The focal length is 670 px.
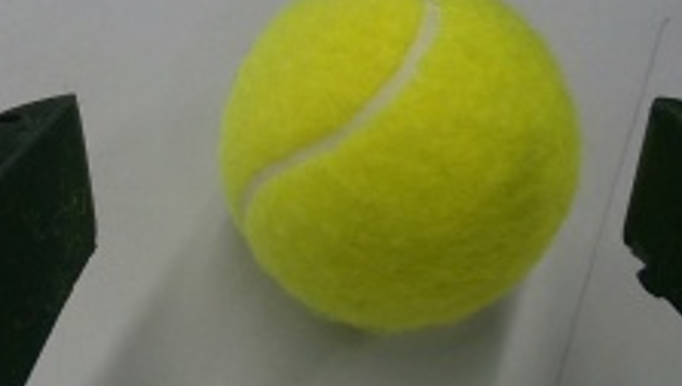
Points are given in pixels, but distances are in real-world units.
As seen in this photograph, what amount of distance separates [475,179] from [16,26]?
0.421ft

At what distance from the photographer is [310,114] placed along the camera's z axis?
0.101 metres

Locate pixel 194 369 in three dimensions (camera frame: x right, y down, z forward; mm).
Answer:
(-30, 36, 133)

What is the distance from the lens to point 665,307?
0.168m

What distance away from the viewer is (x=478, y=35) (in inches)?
4.09

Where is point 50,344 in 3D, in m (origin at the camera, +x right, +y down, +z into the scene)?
(-0.057, 0.030, 0.129)

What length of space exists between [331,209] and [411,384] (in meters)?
0.059

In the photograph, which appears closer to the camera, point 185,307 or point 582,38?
point 185,307

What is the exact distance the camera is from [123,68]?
0.166 meters

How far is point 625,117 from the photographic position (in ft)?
0.650

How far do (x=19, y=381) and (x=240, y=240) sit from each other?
0.070 metres

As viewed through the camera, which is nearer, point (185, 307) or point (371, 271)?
point (371, 271)

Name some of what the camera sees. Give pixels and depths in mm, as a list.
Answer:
- ball (402, 148): 97 mm

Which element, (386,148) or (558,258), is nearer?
(386,148)

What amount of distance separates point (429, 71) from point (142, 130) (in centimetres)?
8.5

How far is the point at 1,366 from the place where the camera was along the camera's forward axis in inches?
3.10

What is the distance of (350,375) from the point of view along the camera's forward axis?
140mm

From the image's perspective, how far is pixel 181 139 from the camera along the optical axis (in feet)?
0.524
